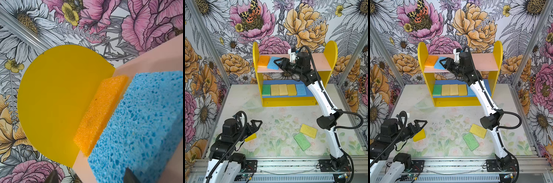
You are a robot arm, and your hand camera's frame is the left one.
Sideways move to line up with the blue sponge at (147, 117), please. right 2.0 in
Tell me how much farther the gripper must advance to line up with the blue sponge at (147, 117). 1.2 in
